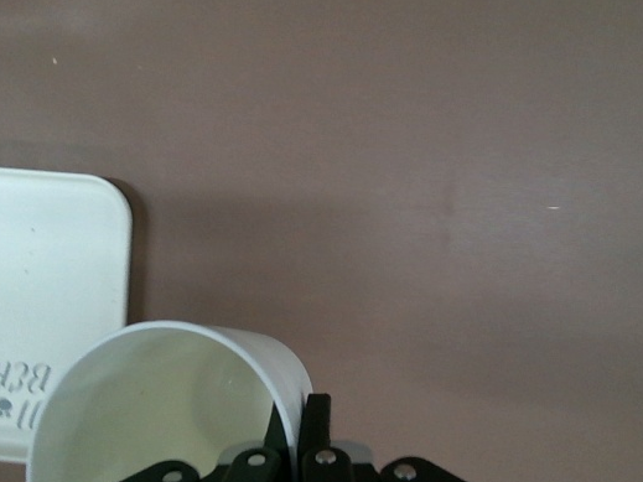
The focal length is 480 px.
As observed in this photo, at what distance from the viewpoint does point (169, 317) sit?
1.188ft

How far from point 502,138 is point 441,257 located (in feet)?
0.315

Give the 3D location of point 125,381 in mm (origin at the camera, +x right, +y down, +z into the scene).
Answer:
(-66, 47, 163)

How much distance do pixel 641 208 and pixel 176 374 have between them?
13.09 inches

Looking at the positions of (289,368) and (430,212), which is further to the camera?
(430,212)

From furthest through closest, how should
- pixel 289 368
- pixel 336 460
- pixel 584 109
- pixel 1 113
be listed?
pixel 1 113 → pixel 584 109 → pixel 289 368 → pixel 336 460

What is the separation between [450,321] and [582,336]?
0.098 m

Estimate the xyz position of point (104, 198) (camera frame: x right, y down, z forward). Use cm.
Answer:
(-16.0, -3.1, 35.7)

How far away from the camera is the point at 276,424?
13.7 centimetres

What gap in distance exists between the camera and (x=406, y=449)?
35.6 centimetres

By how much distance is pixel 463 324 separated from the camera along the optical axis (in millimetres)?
349

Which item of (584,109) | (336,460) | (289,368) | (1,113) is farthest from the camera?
(1,113)

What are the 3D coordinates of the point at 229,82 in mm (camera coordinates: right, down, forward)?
(-67, -116, 351)

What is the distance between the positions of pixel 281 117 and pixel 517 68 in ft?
0.566

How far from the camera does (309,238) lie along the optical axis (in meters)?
0.353

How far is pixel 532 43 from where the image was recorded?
33.7 centimetres

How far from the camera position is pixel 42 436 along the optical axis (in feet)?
0.439

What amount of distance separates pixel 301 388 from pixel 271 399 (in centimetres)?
3.8

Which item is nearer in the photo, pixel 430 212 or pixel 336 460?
pixel 336 460

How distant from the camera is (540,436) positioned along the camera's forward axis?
0.349m

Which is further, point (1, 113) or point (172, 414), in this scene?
point (1, 113)

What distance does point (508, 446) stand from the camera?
351 mm

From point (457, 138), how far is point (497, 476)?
0.831ft
